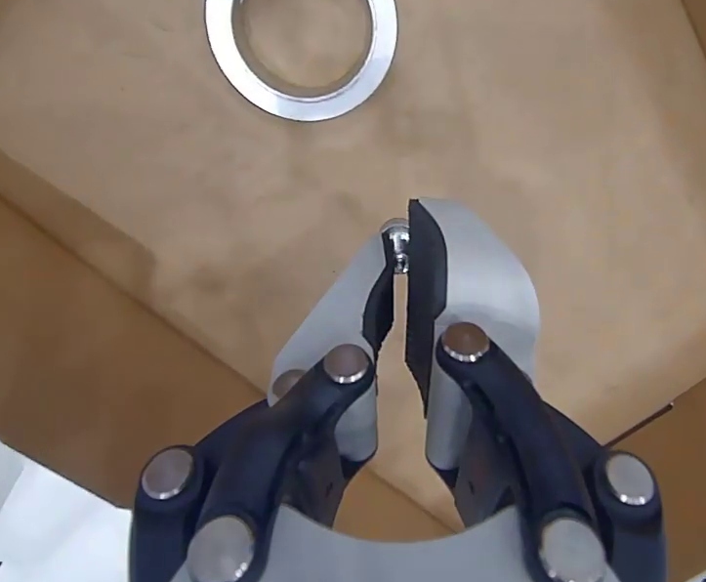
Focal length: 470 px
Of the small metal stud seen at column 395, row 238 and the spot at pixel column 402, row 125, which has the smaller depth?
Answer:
the small metal stud seen at column 395, row 238
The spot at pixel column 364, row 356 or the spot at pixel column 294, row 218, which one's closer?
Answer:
the spot at pixel column 364, row 356
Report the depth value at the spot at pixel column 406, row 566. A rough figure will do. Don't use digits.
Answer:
six centimetres
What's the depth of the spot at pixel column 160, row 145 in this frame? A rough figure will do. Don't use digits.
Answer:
fifteen centimetres
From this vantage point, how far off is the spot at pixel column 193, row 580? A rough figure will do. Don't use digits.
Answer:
six centimetres
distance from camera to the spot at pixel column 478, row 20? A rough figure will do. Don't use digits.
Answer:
twelve centimetres
